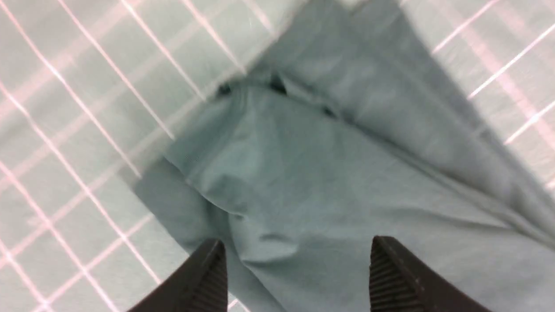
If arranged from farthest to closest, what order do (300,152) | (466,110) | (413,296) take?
(466,110), (300,152), (413,296)

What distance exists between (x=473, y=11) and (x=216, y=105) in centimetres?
21.1

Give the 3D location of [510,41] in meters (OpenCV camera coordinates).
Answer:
(0.181, -0.089, 0.311)

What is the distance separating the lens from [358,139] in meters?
0.27

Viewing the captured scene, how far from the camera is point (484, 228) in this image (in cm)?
26.3

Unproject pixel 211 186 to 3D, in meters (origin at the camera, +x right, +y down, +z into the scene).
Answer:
(-0.042, 0.020, 0.257)

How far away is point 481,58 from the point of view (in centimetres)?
31.0

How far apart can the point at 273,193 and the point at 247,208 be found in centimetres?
2.2

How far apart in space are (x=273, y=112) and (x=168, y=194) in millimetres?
96

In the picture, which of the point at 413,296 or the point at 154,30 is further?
the point at 154,30

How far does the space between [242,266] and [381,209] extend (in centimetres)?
10.6

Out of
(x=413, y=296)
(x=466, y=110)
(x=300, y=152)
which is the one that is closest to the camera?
(x=413, y=296)

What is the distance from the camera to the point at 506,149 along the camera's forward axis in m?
0.30

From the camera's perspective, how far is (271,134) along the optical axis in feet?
0.90

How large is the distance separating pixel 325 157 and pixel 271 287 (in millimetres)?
95

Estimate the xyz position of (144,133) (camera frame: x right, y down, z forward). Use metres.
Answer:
(-0.103, -0.018, 0.313)

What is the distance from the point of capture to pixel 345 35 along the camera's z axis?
12.13 inches

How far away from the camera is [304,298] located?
262 mm

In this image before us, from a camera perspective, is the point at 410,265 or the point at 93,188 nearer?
the point at 410,265

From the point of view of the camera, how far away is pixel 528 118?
1.014 ft

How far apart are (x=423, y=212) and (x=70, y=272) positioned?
0.26 metres

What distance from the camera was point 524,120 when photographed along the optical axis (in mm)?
309

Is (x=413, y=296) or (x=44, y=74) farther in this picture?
(x=44, y=74)
